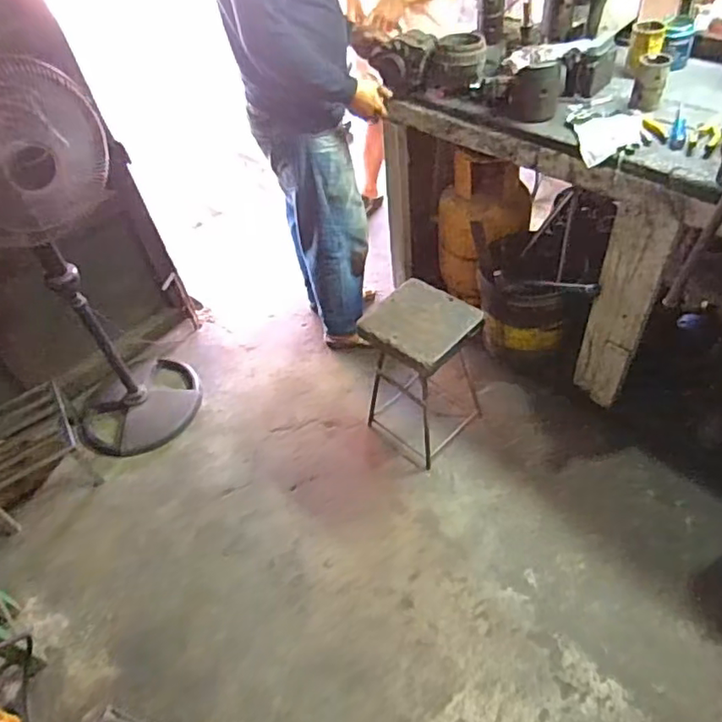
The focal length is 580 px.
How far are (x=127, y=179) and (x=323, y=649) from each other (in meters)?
1.550

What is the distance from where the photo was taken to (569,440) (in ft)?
6.315

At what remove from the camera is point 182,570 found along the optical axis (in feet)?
5.718

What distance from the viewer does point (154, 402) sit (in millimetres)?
2087

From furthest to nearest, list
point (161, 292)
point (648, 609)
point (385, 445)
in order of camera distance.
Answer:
point (161, 292) > point (385, 445) > point (648, 609)

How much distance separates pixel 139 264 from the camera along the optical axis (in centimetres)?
206.2

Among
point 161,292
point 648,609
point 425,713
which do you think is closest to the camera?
point 425,713

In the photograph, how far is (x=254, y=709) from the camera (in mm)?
1419

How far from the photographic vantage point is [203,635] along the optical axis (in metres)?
1.590

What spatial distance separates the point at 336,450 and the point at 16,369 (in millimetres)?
1108

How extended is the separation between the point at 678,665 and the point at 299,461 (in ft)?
3.816

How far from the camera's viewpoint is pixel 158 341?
2.277m

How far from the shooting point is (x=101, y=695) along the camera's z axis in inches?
58.82

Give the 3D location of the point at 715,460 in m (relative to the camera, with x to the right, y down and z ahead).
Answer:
(1.083, 0.303, 1.768)

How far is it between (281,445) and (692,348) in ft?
4.455

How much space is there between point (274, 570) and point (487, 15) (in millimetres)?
1784

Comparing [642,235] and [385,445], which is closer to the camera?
[642,235]

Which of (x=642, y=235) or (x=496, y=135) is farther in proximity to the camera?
(x=496, y=135)

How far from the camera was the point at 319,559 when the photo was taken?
168.2 centimetres

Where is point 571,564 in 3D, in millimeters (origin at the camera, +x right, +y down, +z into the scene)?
(585, 567, 1613)

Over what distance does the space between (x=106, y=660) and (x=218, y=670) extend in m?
0.321

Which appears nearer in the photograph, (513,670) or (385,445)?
(513,670)

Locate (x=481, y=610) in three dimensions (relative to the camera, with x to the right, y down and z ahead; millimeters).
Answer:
(310, 645, 1493)
